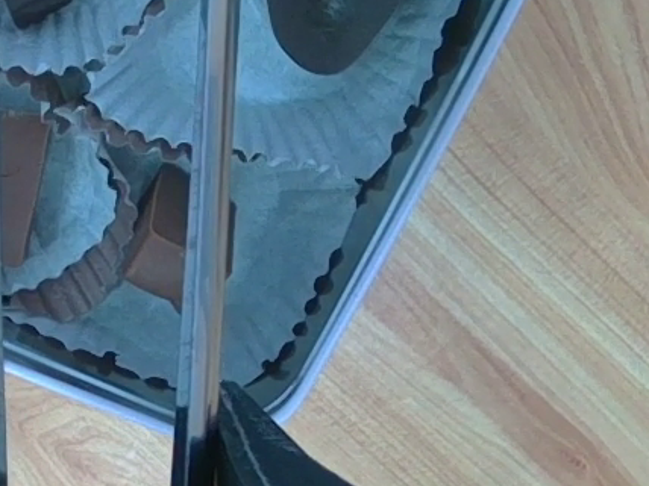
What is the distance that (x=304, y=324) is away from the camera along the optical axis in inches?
8.87

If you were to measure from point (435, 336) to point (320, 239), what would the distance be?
0.173 feet

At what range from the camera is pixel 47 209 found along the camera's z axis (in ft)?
0.743

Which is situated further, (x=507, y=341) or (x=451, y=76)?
(x=507, y=341)

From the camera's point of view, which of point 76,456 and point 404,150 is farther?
point 76,456

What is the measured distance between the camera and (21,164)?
218mm

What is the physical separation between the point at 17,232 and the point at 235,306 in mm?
56

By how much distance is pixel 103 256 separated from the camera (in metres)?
0.228

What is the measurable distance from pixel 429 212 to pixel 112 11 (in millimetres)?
94

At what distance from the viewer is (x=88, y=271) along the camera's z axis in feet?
0.753

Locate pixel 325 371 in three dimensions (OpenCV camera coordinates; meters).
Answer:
(-0.001, 0.034, 0.264)

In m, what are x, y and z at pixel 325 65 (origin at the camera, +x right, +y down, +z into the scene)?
(-0.001, -0.038, 0.219)

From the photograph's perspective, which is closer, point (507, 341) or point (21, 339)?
point (21, 339)

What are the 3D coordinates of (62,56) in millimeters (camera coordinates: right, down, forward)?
(-57, -41, 209)

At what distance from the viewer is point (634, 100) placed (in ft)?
0.837

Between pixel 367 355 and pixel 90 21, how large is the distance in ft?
0.370

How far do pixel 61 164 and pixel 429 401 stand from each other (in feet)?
0.383

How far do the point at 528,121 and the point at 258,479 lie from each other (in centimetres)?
17.2

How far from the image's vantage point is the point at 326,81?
0.220 m

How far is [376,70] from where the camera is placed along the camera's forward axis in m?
0.220

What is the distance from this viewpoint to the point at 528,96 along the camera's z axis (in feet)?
0.826
